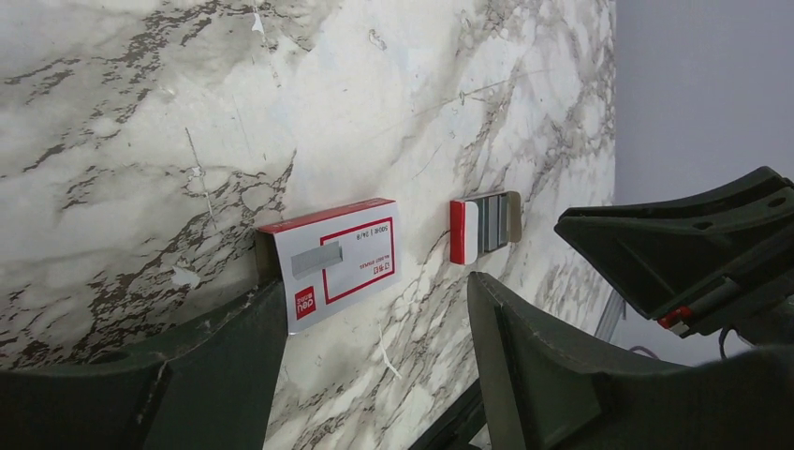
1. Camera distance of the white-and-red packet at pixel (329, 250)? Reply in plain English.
Approximately 15.4cm.
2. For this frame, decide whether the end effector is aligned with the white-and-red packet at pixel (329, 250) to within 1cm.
no
